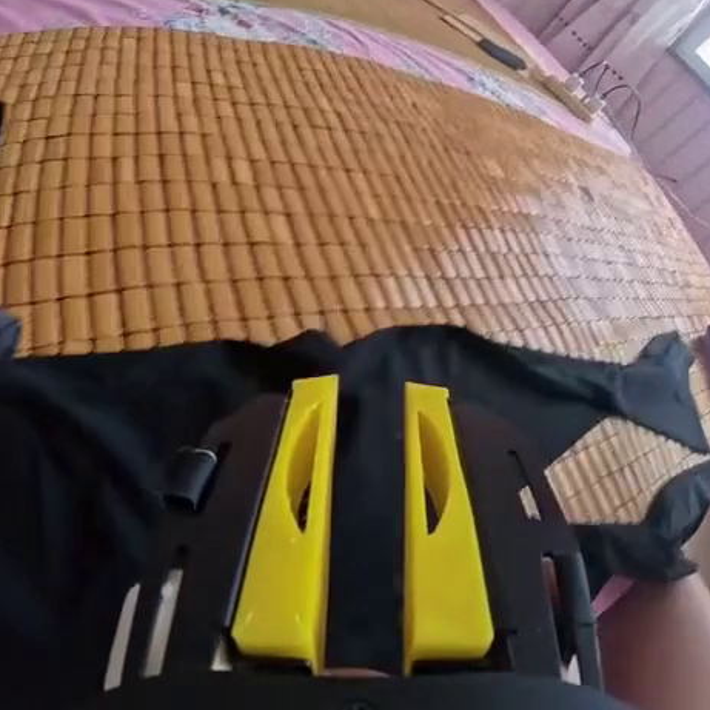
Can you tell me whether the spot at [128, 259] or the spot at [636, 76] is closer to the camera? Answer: The spot at [128, 259]
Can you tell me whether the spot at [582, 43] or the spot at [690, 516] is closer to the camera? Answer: The spot at [690, 516]
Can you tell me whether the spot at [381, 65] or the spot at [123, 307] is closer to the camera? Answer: The spot at [123, 307]
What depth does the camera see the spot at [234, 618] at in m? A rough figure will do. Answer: 0.06 m
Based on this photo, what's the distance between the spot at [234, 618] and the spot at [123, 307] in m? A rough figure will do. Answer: 0.31 m
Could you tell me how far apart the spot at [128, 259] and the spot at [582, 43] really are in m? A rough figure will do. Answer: 2.29 m
